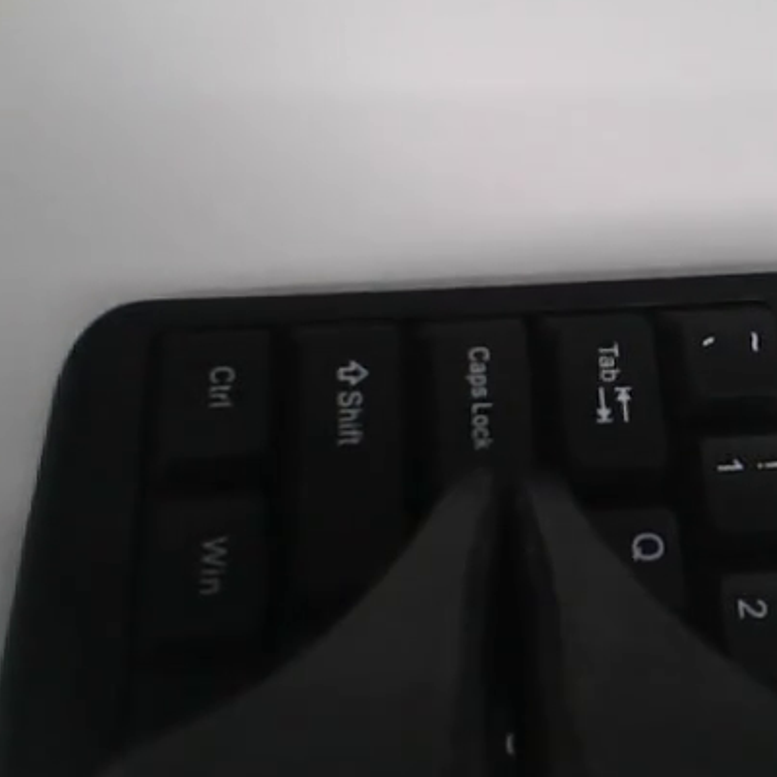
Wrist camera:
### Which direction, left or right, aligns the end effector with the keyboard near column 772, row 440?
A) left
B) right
B

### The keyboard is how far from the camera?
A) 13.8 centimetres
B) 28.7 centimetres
A

